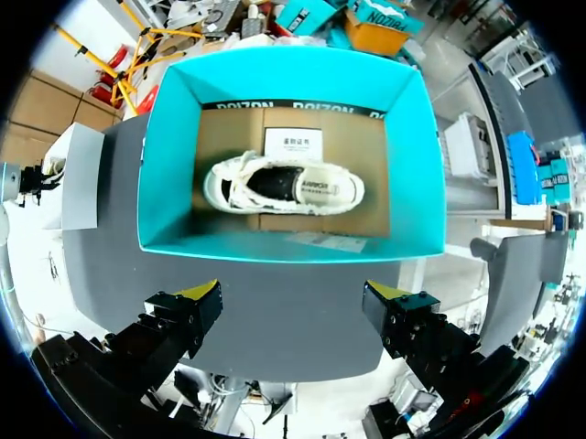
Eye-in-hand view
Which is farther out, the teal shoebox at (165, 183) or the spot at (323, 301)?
spot at (323, 301)
